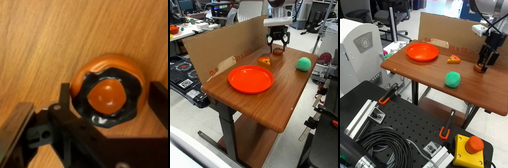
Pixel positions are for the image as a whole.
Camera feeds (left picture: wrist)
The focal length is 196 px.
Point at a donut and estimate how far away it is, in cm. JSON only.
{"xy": [107, 96], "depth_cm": 14.9}
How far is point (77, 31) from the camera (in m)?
0.171
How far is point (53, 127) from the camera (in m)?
0.115
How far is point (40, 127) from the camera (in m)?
0.112
